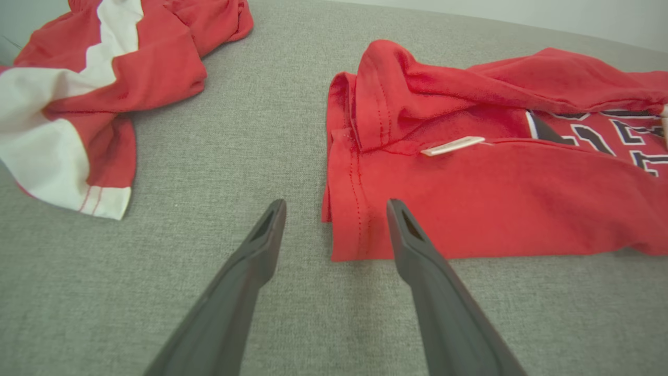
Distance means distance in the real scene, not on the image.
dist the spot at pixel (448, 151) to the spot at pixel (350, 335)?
10.2 centimeters
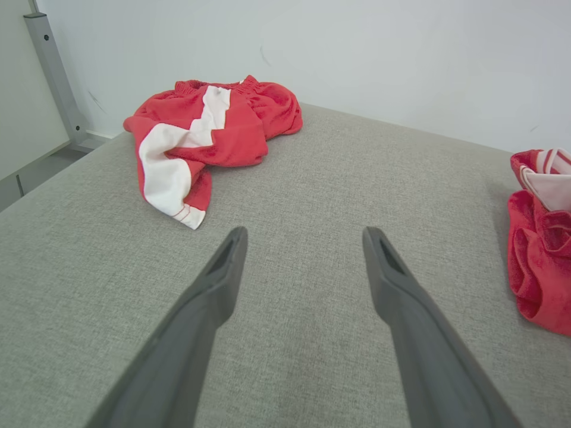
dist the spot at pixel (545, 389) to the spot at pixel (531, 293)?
5.8 centimeters
